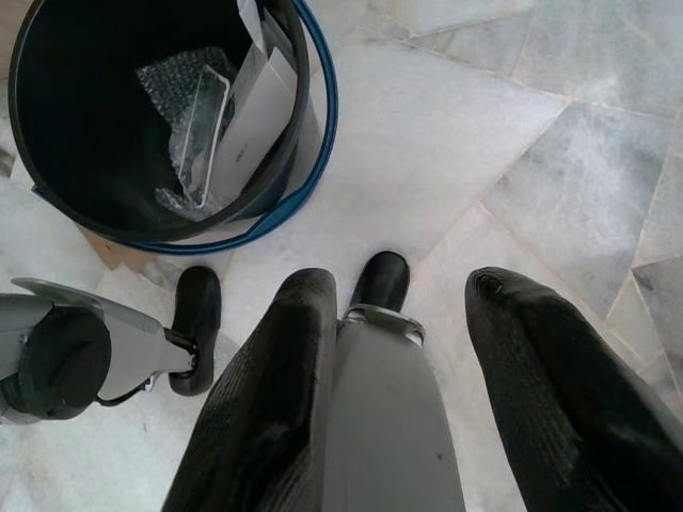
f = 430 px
Which object lies further away from the lens, the spot at pixel (117, 92) or the spot at pixel (502, 22)? Tell me briefly. The spot at pixel (502, 22) is the more distant one.
What is the distance between the camera and the spot at pixel (43, 232)? Use metres. Tell me briefly. Around 0.70 meters.
What is the distance between the camera and the spot at pixel (545, 205)? Use metres. Tell me briefly. Depth: 0.61 meters.
If I drew a straight line from the spot at pixel (43, 232) to the spot at pixel (502, 22), how long would it be? Use metres. Tell me briefly. I'd say 0.78 meters.
Which of these is closer to the viewer: the spot at pixel (650, 30) or the spot at pixel (68, 64)? Tell me briefly. The spot at pixel (68, 64) is nearer the lens.
From the camera, how far is the spot at pixel (471, 40)? Use metres. Tell me briefly. Maybe 0.62 meters.
what's the real distance the spot at pixel (471, 40) to the spot at pixel (650, 30)
Use metres. Tell me briefly. About 0.24 meters apart.
